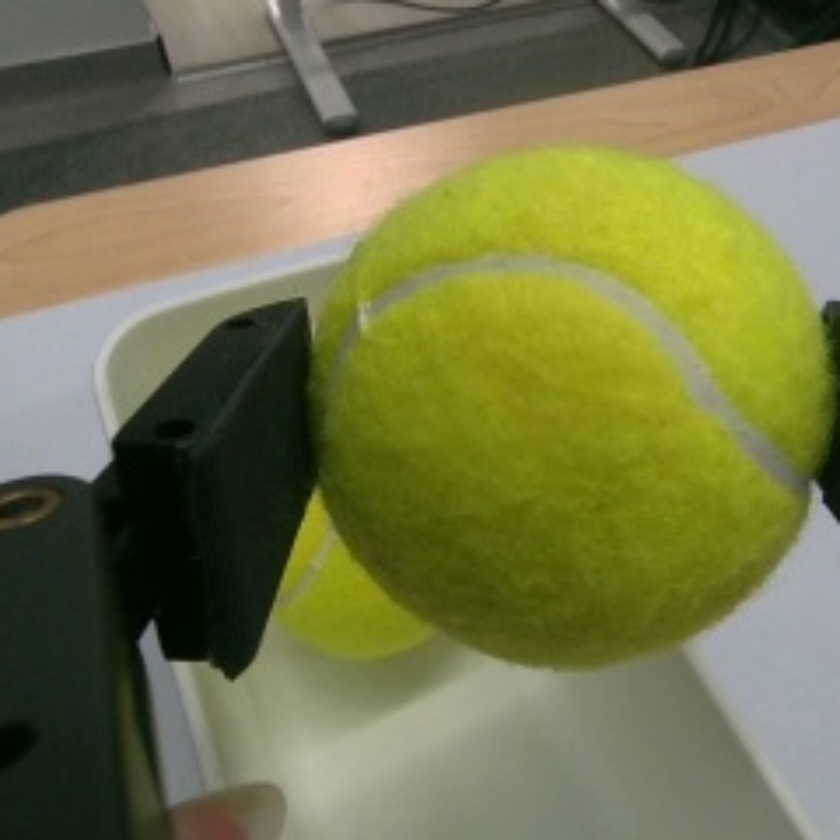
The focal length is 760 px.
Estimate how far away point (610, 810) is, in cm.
21.9
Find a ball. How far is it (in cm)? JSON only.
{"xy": [568, 404], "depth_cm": 8.5}
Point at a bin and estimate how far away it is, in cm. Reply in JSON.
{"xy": [474, 750], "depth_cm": 22.8}
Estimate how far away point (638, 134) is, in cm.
46.1
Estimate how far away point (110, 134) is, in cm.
150.2
